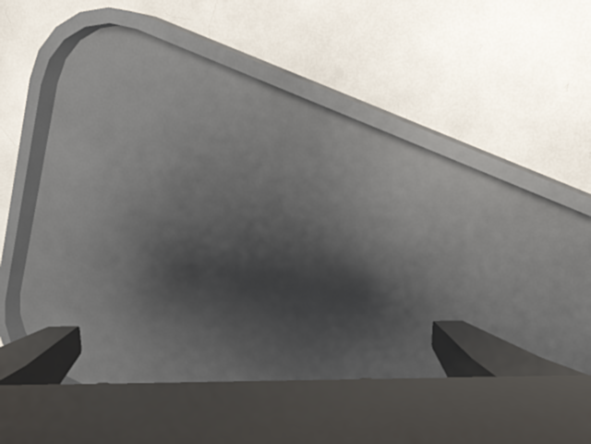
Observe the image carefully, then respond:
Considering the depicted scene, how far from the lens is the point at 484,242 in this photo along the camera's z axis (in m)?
0.20

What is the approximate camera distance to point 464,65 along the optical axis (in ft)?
0.61

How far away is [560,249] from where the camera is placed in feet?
0.64

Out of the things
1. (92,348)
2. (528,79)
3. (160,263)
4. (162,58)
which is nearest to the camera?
(528,79)

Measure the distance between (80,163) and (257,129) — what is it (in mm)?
87

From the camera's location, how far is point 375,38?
7.51 inches

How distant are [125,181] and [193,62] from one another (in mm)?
64

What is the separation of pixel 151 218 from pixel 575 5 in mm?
187

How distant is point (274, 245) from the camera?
0.730ft

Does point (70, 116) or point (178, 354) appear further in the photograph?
point (178, 354)

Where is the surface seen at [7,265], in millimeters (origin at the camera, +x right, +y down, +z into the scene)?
(-141, 21, 247)

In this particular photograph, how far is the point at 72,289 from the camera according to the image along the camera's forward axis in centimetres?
25.6

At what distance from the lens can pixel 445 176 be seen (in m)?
0.20

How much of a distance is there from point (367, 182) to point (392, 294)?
0.164ft

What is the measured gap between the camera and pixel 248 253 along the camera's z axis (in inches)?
8.93

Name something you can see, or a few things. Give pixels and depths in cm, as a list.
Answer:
- tray [267, 222]: 22.0 cm

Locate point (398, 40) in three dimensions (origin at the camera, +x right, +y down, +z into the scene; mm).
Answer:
(39, -68, 189)

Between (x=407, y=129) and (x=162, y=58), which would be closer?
(x=407, y=129)
